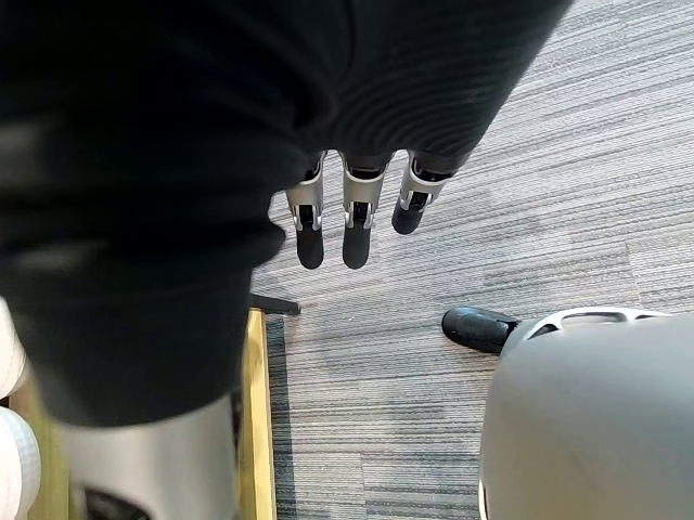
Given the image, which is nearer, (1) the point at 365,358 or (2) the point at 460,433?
(2) the point at 460,433

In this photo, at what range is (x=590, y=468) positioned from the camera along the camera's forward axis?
92 millimetres

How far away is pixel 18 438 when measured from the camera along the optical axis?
228 mm

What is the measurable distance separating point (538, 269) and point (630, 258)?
0.380 feet

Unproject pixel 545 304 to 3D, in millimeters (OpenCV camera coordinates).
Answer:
(316, 49, 495)

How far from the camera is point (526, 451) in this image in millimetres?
116

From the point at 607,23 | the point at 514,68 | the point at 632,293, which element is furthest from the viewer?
the point at 607,23

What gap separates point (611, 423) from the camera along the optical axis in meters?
0.094

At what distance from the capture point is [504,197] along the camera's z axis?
21.23 inches

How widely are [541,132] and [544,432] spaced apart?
0.570m

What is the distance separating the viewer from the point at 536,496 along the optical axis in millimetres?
107

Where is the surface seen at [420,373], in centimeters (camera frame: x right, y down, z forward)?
(14.1, 17.1, 55.6)

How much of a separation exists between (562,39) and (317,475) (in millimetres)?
868

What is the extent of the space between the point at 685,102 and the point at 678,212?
6.63 inches

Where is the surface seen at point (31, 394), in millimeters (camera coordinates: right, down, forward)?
(-228, 92, 242)

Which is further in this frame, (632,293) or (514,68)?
(632,293)

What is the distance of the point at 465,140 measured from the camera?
86 millimetres

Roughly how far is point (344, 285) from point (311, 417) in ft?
0.848

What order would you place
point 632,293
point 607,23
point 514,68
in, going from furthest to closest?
point 607,23 > point 632,293 > point 514,68

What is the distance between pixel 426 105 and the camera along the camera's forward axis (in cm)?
6.4

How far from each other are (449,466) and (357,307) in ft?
0.975

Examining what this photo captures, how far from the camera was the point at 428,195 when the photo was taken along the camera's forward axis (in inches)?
5.85

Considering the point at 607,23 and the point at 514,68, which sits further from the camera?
the point at 607,23
